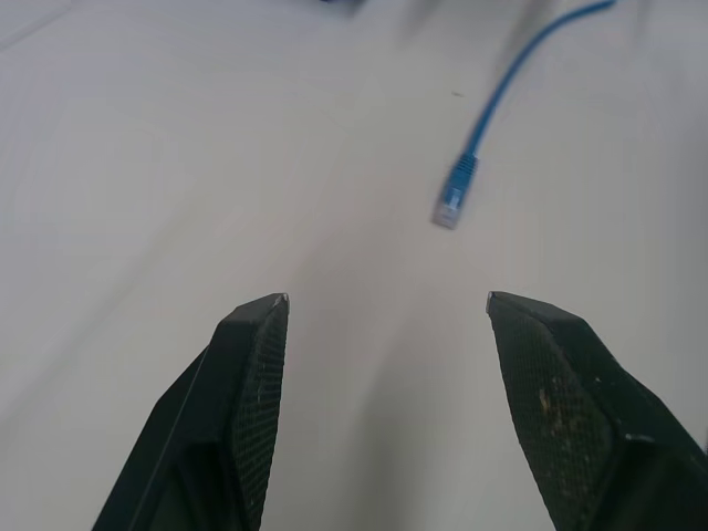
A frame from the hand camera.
I'm checking: the spot at pixel (231, 343) further than 7 in from the camera? True or false? False.
I'm checking: the spot at pixel (537, 304) further than 1 in from the camera? True or false? True.
I'm checking: the spot at pixel (158, 407) further than 6 in from the camera? True or false? False.
I'm checking: the spot at pixel (272, 356) further than 7 in from the camera? True or false? False.
I'm checking: the spot at pixel (393, 506) further than 2 in from the camera? True or false? True.
I'm checking: the spot at pixel (576, 322) further than 6 in from the camera? True or false? False.
Depth of the spot at pixel (594, 367) from the viewer? 2.6 in.
Please give distance of the spot at pixel (576, 322) from the spot at pixel (537, 304). 0.5 in.
